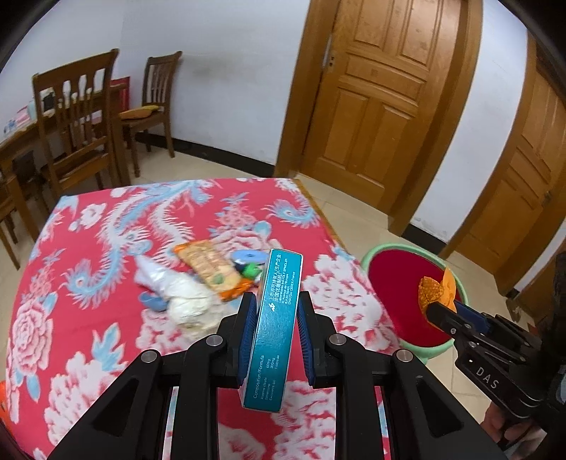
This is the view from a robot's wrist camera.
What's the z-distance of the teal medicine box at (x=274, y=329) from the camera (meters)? Maybe 0.099 meters.
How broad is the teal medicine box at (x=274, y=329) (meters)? Approximately 0.017 meters.
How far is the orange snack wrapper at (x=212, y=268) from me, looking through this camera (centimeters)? About 24.3 centimeters from the camera.
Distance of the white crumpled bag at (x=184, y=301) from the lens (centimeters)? That's 16.7 centimeters.
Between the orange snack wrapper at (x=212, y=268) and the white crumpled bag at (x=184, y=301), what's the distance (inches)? Just about 3.1 inches.
